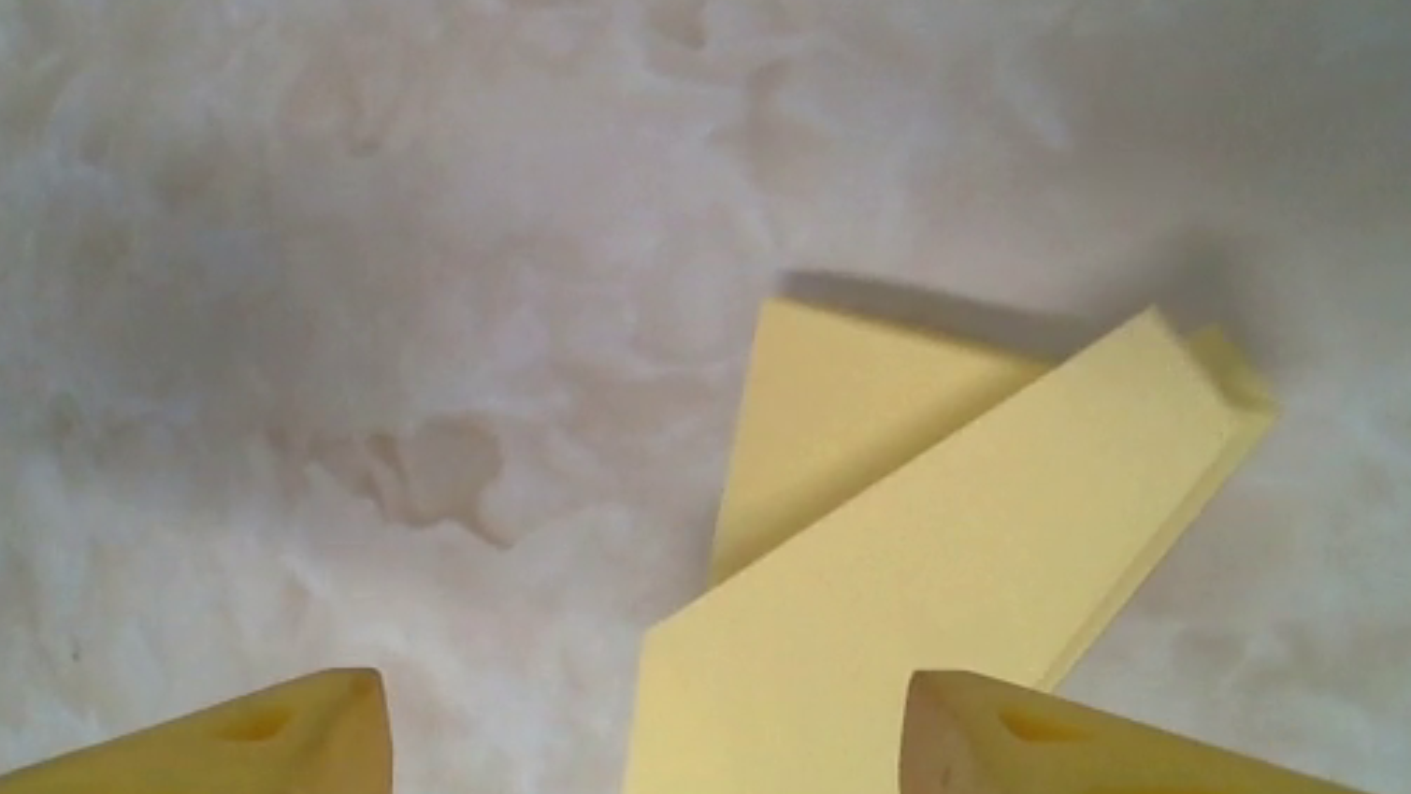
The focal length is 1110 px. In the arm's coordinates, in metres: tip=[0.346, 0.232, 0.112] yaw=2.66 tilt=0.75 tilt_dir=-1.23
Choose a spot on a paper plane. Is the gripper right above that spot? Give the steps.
Paper plane: pixel (921, 579)
Going straight down, the gripper lands at: (971, 555)
Offset right in the picture ~ -0.008 m
Offset up in the picture ~ -0.005 m
Picture right, in the arm's axes = (cos(yaw), sin(yaw)) = (cos(2.66), sin(2.66)) = (-0.886, 0.463)
Picture up, in the arm's axes = (-sin(yaw), cos(yaw)) = (-0.463, -0.886)
Move = offset right * picture right + offset up * picture up = -0.008 * (-0.886, 0.463) + (-0.005) * (-0.463, -0.886) = (0.009, 0.001) m
Goal = tip + move = (0.346, 0.232) + (0.009, 0.001) = (0.355, 0.233) m
Distance to move = sqrt(0.009**2 + 0.001**2) = 0.009 m
Lined up (within 0.02 m)? 0.009 < 0.02, so yes
